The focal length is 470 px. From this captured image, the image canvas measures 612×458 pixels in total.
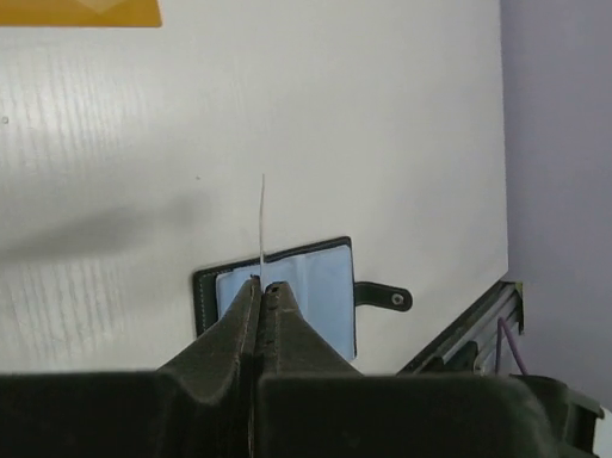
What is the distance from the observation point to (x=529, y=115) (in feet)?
2.304

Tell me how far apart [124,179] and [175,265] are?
55mm

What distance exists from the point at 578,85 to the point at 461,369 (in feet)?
1.392

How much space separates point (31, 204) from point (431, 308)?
0.426 m

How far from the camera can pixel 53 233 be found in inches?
8.05

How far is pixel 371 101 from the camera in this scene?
0.410 meters

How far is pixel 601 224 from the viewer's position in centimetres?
67.8

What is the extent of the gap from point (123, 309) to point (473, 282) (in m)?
0.500

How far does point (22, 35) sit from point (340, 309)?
27.3 cm

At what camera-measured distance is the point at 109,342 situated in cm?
22.7

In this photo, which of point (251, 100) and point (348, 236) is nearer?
point (251, 100)

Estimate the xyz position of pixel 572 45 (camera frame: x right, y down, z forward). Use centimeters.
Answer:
(36.6, -25.2, 65.0)

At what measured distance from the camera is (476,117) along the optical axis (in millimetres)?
611

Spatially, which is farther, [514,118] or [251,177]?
[514,118]

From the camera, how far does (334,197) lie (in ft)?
1.217

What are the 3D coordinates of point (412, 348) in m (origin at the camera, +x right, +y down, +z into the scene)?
(0.111, 0.125, 0.489)

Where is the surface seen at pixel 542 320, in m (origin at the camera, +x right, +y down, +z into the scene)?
(0.382, 0.148, 0.761)

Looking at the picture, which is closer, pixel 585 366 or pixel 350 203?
pixel 350 203

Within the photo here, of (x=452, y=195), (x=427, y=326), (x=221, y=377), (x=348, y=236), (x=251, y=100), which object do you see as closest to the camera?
(x=221, y=377)

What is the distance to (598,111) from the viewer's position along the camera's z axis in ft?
2.129

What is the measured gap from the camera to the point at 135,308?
0.238 m

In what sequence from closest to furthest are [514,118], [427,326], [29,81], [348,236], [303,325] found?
[303,325] < [29,81] < [348,236] < [427,326] < [514,118]

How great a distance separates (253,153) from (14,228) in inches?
5.84
